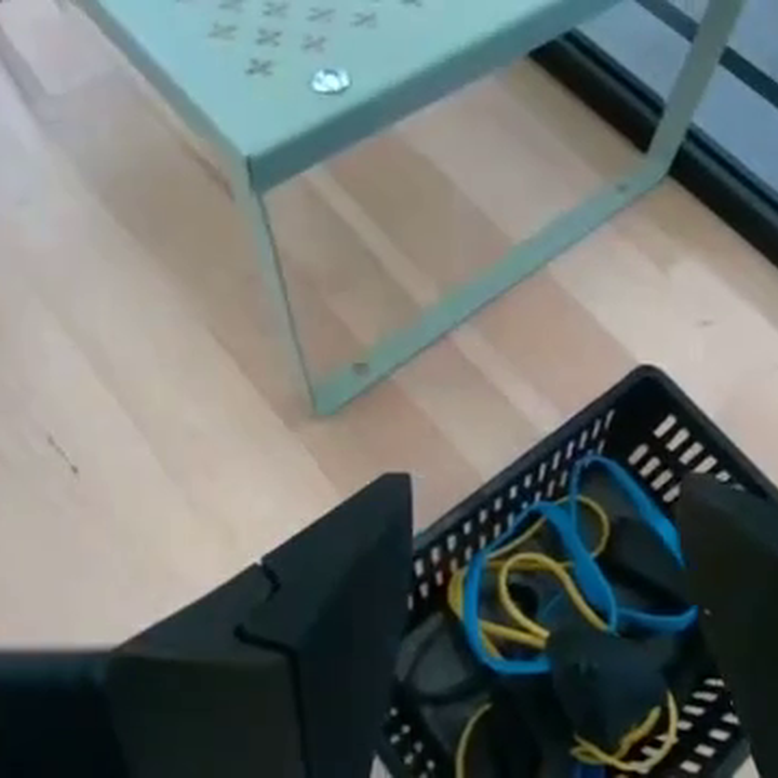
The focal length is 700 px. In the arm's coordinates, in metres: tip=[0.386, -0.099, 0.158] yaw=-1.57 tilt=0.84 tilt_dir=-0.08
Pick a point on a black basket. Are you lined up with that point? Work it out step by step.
Black basket: pixel (642, 424)
Spot straight below the gripper: (481, 634)
Offset right in the image ~ 0.062 m
Offset up in the image ~ 0.078 m
Image right, in the arm's axes = (cos(yaw), sin(yaw)) = (cos(-1.57), sin(-1.57)) = (0.001, -1.000)
Image up, in the arm's axes = (-sin(yaw), cos(yaw)) = (1.000, 0.001)
Move = offset right * image right + offset up * image up = 0.062 * (0.001, -1.000) + 0.078 * (1.000, 0.001) = (0.078, -0.062) m
Goal = tip + move = (0.386, -0.099) + (0.078, -0.062) = (0.464, -0.161) m
Length of the move = sqrt(0.078**2 + (-0.062)**2) = 0.100 m
Lined up (within 0.02 m)? 0.100 >= 0.02, so no
